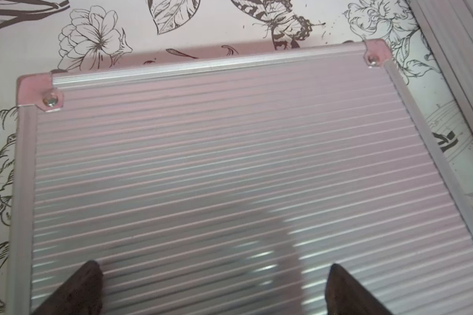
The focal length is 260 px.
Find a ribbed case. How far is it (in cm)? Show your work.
Location: (218, 175)
Edges: (13, 206), (466, 205)
Size in pixels = √((466 - 13)² + (206 - 205)²) = 453 px
Real size ≈ 20.2 cm
Depth = focal length × real size / size in pixels = 260 × 20.2 / 453 = 11.6 cm
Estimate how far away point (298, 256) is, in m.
0.109
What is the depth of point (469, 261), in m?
0.118
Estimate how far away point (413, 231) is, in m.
0.120
